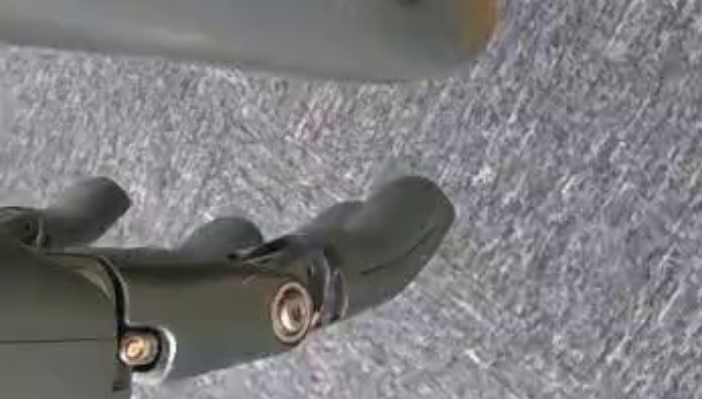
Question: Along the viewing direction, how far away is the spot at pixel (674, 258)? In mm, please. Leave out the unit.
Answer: 536

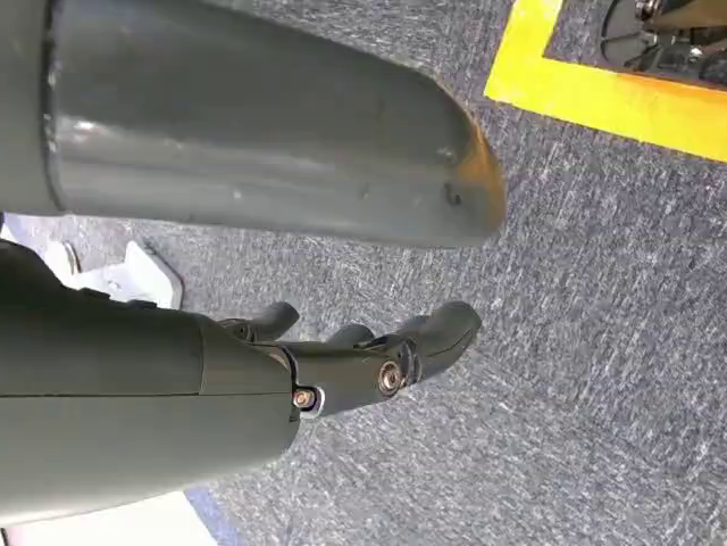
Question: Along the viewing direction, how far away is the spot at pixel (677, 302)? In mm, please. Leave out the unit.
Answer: 463

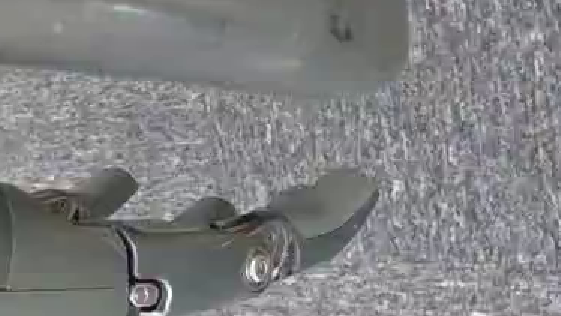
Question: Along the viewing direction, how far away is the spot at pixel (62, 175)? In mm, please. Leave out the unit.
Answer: 805

